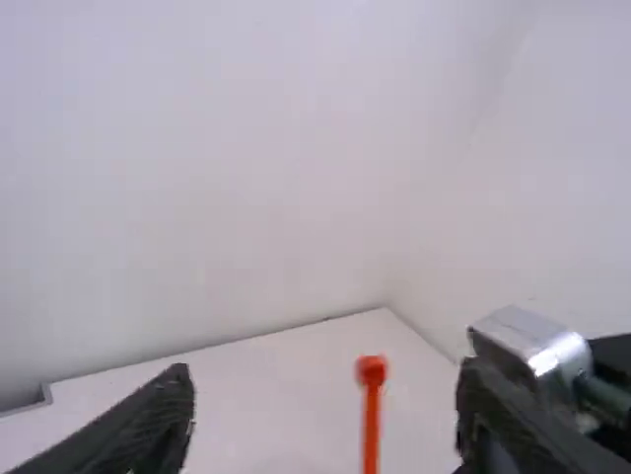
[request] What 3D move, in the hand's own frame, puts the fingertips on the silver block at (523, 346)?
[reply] 7.5cm to the right; 2.7cm down; 4.2cm forward
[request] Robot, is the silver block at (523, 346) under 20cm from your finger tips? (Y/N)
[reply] Y
